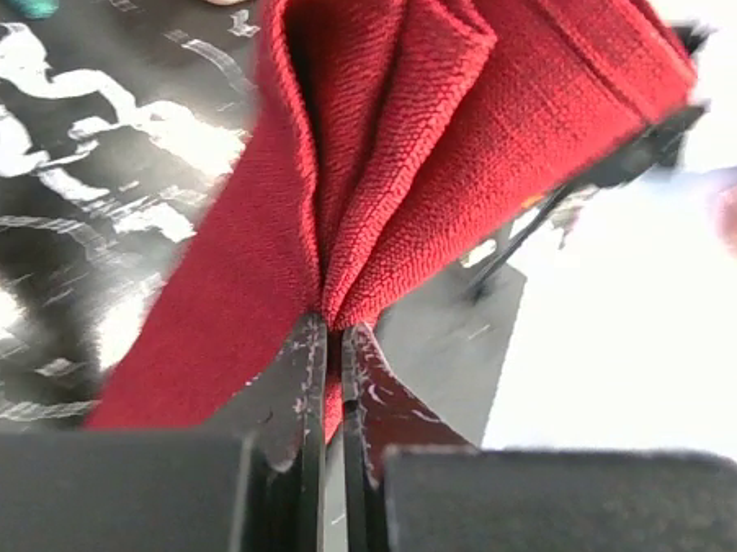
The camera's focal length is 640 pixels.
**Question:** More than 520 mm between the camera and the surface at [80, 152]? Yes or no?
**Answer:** no

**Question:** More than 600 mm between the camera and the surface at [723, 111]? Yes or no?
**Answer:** no

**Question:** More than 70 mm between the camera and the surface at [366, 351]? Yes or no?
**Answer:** yes

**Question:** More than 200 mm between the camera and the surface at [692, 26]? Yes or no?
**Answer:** yes

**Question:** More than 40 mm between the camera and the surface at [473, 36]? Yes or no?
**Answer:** yes

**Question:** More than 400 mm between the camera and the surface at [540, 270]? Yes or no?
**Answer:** yes

